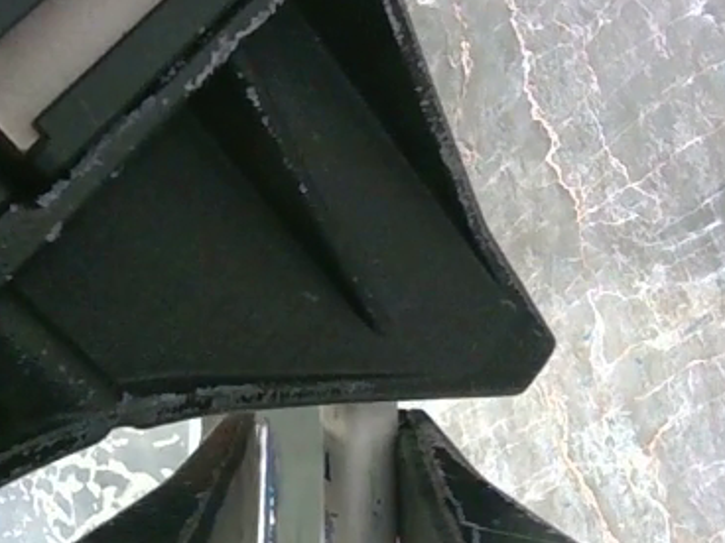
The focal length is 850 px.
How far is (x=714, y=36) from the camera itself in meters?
0.257

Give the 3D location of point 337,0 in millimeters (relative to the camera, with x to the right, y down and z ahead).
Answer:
(-3, -34, 108)

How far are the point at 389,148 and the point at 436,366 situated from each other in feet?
0.113

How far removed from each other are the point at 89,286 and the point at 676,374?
0.640ft

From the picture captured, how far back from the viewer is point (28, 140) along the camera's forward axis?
0.079m

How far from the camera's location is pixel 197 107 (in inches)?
4.11

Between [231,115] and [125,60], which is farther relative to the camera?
[231,115]

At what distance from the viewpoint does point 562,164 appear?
0.948 ft

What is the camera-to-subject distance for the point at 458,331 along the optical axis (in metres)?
0.135

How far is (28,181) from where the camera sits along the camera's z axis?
8.2 centimetres

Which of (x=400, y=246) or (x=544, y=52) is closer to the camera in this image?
(x=400, y=246)

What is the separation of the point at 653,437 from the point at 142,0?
8.19 inches

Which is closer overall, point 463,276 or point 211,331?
point 211,331

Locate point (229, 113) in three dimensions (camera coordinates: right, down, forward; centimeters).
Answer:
(-1.6, -1.9, 10.3)

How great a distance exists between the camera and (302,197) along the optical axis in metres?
0.110

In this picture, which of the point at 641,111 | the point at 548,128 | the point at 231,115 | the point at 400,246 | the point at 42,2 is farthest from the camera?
the point at 548,128

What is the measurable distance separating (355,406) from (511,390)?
2.9cm

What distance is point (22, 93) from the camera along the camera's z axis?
7.8 cm

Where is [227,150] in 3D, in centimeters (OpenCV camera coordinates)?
(-1.7, -1.5, 10.8)

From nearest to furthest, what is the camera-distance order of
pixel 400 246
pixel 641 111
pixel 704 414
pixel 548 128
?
pixel 400 246 → pixel 704 414 → pixel 641 111 → pixel 548 128

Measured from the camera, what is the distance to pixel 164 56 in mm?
85

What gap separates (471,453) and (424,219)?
0.595 feet
